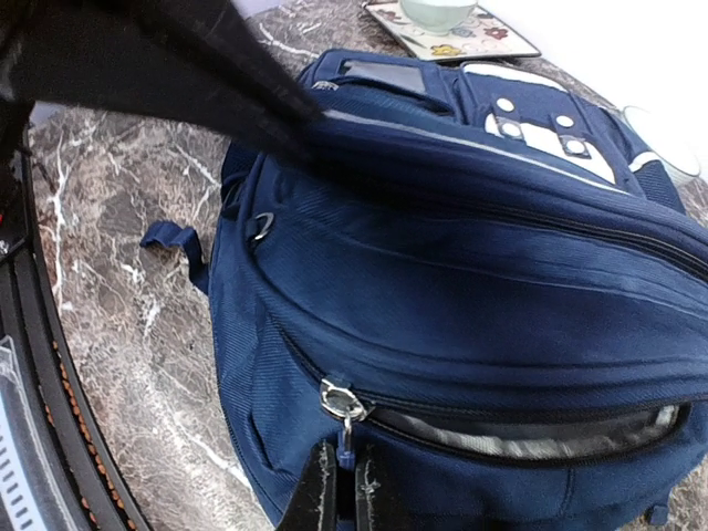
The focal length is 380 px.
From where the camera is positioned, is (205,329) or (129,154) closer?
(205,329)

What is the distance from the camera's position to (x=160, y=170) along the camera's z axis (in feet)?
1.140

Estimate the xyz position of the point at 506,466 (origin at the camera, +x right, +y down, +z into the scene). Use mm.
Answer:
(43, 53, 85)

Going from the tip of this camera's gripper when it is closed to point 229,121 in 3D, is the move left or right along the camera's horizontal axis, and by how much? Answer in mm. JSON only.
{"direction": "left", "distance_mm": 27}

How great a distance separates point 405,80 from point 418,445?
296 millimetres

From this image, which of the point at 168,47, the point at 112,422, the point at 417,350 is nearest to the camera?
the point at 168,47

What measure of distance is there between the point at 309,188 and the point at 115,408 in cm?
23.7

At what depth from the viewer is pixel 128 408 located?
230 millimetres

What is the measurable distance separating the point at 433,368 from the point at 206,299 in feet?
0.751

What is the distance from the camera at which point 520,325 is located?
0.087 meters

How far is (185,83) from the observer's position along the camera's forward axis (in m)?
0.069

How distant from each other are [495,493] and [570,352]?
0.045m

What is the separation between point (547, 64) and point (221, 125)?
1.904 feet

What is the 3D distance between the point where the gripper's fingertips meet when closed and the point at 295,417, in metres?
0.018

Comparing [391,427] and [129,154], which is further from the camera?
[129,154]

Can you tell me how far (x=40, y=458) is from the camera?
0.201m

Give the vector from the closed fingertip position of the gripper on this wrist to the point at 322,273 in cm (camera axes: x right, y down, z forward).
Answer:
(-0.6, -5.0, 0.3)

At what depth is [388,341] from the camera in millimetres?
85

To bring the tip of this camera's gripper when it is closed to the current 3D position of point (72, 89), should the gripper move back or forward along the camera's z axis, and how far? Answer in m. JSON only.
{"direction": "back", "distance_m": 0.039}

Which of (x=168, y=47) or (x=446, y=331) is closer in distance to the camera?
(x=168, y=47)

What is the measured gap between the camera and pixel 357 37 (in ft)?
1.588

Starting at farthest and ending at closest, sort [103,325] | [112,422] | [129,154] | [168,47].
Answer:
1. [129,154]
2. [103,325]
3. [112,422]
4. [168,47]

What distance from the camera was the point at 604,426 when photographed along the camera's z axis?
8.0 centimetres

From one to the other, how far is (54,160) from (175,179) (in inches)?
8.23

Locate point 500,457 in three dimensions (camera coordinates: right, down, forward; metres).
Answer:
(0.041, 0.050, 0.084)

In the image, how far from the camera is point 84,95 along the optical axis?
56 millimetres

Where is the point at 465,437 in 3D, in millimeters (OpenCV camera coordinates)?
(30, 42, 84)
